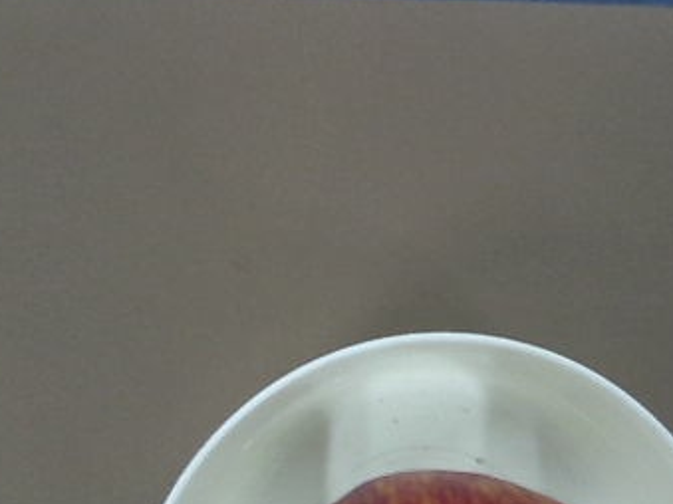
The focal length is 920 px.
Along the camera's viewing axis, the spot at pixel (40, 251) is 22.4 cm out.
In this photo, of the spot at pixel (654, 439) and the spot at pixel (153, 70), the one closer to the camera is the spot at pixel (654, 439).
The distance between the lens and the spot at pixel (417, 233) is 22.2 cm.
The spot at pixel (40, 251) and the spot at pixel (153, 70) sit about 5.1 cm from each other.
